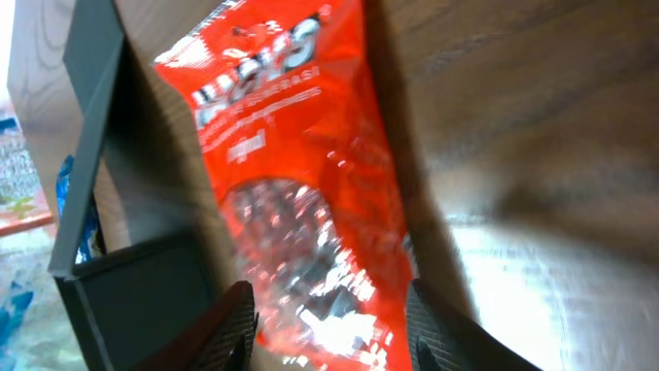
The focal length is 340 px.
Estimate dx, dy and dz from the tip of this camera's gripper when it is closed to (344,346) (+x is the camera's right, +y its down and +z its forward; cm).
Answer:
(0.7, 2.5, 2.7)

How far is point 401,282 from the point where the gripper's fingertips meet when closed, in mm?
31

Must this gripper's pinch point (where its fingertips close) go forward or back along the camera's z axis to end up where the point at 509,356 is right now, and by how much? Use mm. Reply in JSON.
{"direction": "back", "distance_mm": 39}

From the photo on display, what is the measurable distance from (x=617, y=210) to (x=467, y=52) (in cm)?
5.6

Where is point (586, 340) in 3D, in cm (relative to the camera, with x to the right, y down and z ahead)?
(7.4, 4.5, 9.4)

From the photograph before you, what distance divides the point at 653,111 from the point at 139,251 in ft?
0.909

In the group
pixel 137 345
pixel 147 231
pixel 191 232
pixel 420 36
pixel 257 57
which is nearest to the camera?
pixel 420 36

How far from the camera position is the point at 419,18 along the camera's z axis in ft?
0.336

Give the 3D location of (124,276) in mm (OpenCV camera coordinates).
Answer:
(-141, 65, 231)

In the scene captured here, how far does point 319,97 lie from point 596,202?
0.083 meters

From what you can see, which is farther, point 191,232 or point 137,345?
point 191,232

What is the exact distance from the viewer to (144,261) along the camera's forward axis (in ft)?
0.797

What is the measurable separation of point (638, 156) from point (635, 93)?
1.4 cm

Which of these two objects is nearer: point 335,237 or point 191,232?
point 335,237

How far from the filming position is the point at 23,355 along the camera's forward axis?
104.7cm

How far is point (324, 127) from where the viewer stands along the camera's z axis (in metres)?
0.111

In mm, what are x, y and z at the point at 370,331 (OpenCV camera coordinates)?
(15, 50, 114)

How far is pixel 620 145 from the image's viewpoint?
7.8 cm

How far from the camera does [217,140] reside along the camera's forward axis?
14.6 cm

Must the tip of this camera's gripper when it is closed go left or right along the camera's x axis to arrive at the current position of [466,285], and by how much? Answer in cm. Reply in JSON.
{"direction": "right", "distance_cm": 4.9}

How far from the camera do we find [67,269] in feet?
0.712

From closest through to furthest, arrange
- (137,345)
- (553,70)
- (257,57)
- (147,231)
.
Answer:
(553,70), (257,57), (137,345), (147,231)

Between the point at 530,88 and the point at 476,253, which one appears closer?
the point at 530,88

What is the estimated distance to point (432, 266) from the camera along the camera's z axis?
4.82 inches

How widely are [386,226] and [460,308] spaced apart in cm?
4.2

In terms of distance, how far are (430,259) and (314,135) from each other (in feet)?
0.202

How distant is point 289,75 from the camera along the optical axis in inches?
4.64
